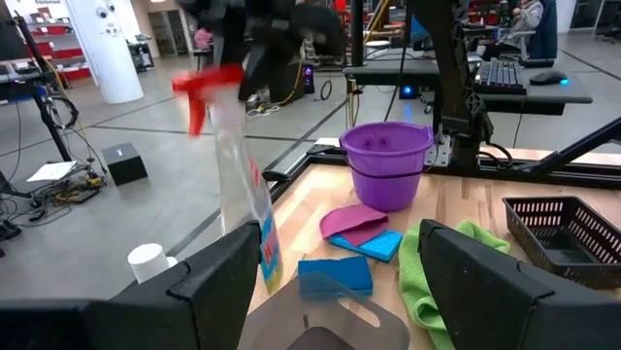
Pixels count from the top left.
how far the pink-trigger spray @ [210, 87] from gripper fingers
about 22.7 cm

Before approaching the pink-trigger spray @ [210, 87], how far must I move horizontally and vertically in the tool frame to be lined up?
left 10.5 cm / up 3.6 cm

